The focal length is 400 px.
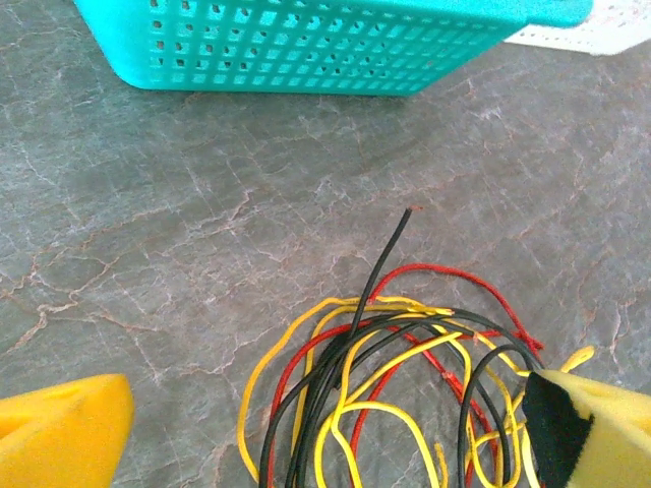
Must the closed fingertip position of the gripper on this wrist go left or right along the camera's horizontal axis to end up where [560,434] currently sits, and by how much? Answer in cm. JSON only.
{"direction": "right", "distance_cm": 4.7}

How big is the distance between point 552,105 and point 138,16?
33.5 cm

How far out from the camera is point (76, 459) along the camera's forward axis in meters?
0.08

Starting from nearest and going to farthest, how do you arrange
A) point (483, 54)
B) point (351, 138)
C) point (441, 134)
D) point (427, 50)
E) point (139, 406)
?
point (139, 406), point (427, 50), point (351, 138), point (441, 134), point (483, 54)

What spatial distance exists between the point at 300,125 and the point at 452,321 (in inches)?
5.75

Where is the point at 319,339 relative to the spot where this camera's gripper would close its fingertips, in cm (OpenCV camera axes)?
(-0.2, 1.1, 10.1)

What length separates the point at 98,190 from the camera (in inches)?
7.39

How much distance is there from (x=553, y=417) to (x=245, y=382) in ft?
0.44

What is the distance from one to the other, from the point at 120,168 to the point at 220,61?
7.1 centimetres

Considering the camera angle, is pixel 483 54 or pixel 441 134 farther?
pixel 483 54

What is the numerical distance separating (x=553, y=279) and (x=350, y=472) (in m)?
0.20

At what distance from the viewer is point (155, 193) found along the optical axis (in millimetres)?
197

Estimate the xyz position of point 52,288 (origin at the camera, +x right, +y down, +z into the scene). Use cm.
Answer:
(-11.4, 1.8, 16.8)

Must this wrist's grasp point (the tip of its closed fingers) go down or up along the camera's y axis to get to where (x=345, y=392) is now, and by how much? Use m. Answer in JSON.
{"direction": "down", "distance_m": 0.034}

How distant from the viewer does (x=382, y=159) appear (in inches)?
10.09

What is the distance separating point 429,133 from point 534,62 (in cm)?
16.5

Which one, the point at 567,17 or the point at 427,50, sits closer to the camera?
the point at 567,17

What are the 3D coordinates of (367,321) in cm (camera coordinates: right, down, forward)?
(2.4, 4.0, 20.8)

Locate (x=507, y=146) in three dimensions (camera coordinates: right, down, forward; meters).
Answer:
(0.142, -0.075, 0.304)

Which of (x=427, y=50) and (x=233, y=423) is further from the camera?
(x=427, y=50)

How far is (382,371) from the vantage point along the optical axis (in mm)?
203

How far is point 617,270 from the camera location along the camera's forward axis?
302 millimetres

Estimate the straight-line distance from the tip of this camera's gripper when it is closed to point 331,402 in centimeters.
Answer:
10.8

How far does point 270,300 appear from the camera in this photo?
199 mm

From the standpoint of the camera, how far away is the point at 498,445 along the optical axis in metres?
0.21

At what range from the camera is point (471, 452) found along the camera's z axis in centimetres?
20.0

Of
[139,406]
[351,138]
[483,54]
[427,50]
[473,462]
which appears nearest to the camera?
[139,406]
